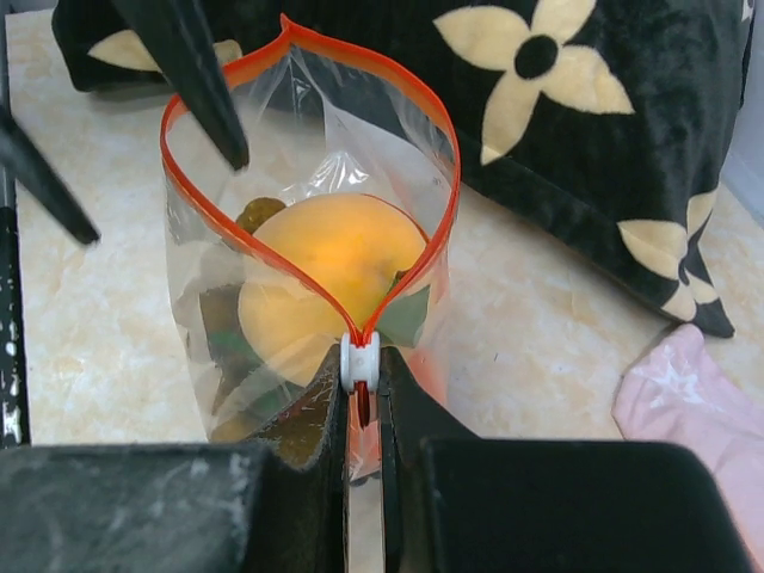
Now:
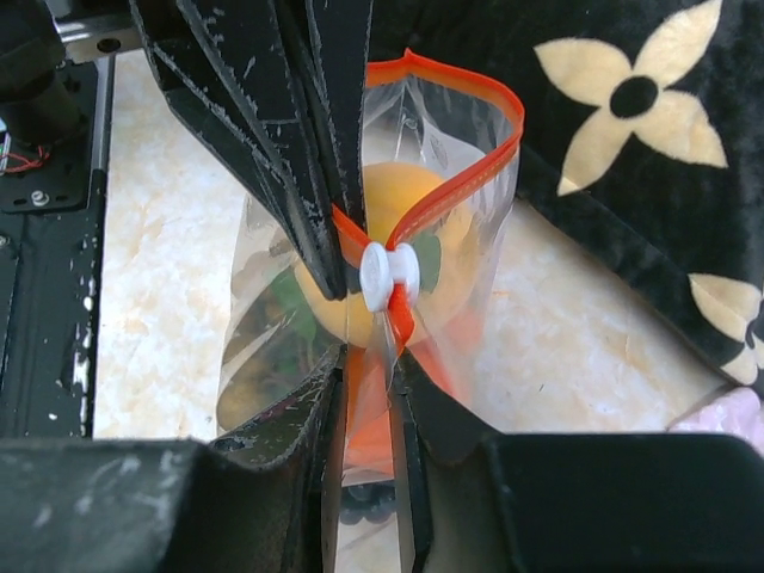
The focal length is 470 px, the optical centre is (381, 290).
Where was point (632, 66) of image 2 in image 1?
[529, 26]
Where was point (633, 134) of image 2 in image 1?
[541, 93]
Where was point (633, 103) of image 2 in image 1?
[536, 63]
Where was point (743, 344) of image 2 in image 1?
[677, 282]
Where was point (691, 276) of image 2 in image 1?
[620, 224]
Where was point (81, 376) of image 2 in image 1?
[13, 426]
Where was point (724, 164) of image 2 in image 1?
[630, 110]
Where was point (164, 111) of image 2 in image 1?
[70, 138]
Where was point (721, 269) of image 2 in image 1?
[645, 212]
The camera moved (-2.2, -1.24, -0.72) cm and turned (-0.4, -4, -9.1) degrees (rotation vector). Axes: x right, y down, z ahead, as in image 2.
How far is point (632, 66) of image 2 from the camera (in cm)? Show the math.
In image 1: (529, 26)
Lens distortion: small
With the camera's turn undone = (529, 26) rotated by (0.4, 4, 9.1) degrees = (608, 44)
Disparity in x = 608 - 632 = -24 px
Pixels from centre = 608 - 381 = 227 px
Depth = (focal length · move right - pixels from centre · move ahead) / disparity = (470 · (-2.2) - 227 · (-0.72)) / (-24) = (-1034 - (-163.44)) / (-24) = -870.56 / (-24) = 36.3 cm
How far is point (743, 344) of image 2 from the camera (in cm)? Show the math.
In image 1: (677, 282)
Lens distortion: small
With the camera's turn undone = (677, 282) rotated by (0.4, 4, 9.1) degrees = (722, 330)
Disparity in x = 722 - 743 = -21 px
Pixels from centre = 722 - 381 = 341 px
Depth = (focal length · move right - pixels from centre · move ahead) / disparity = (470 · (-2.2) - 341 · (-0.72)) / (-21) = (-1034 - (-245.52)) / (-21) = -788.48 / (-21) = 37.5 cm
